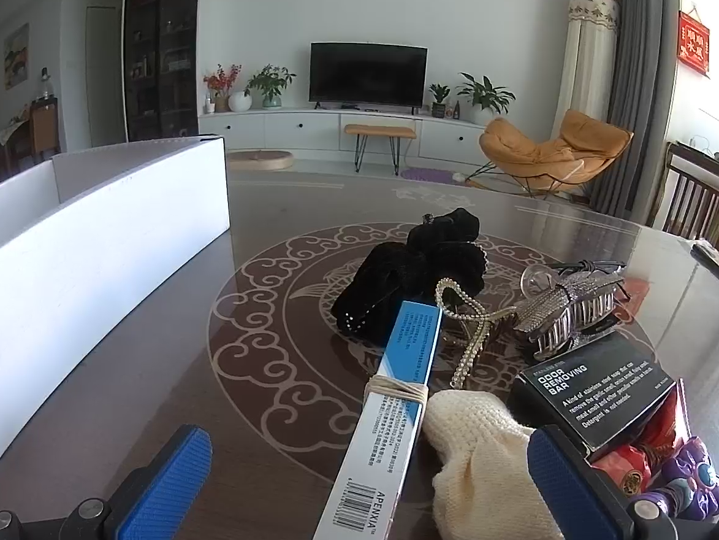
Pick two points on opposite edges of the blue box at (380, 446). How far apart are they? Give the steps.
Physical span: about 2.3 cm
Edge pixels: (351, 438), (411, 455)
Span in the image = sqrt((411 - 351)^2 + (455 - 438)^2) = 62 px
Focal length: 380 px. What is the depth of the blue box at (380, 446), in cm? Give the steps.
Distance from the camera = focal length * physical span / span in the image = 380 * 2.3 / 62 = 14.1 cm
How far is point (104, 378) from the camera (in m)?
0.199
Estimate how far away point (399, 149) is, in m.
2.623
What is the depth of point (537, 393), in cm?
17.1
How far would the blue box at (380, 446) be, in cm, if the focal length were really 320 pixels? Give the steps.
Distance from the camera = focal length * physical span / span in the image = 320 * 2.3 / 62 = 11.9 cm
